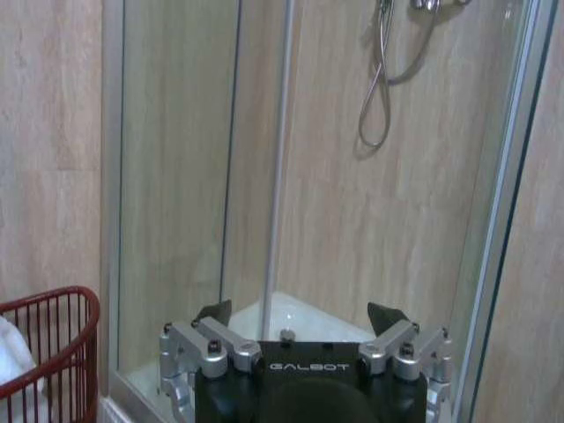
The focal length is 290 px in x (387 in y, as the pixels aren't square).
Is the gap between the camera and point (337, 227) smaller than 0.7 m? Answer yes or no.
No.
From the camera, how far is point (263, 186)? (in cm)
127.6 cm.
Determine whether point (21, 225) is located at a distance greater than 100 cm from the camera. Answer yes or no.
No.
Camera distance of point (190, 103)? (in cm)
89.1 cm.
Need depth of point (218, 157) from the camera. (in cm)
101.3 cm.
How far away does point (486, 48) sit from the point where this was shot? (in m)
1.016 m.
